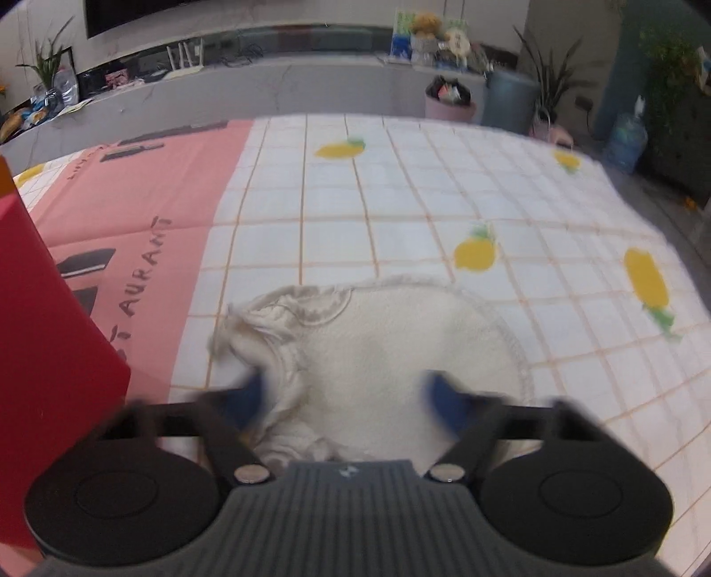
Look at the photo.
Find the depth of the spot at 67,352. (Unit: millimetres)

It's roughly 93 millimetres from the lens.

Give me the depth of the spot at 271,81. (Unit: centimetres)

Depth: 118.6 centimetres.

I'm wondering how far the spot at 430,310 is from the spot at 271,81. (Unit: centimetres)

The distance is about 143.7 centimetres.

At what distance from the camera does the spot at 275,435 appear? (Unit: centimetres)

The depth is 13.0 centimetres.

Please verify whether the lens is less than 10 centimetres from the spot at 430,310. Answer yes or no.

no

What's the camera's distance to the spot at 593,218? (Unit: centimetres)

Estimated at 27.4 centimetres.

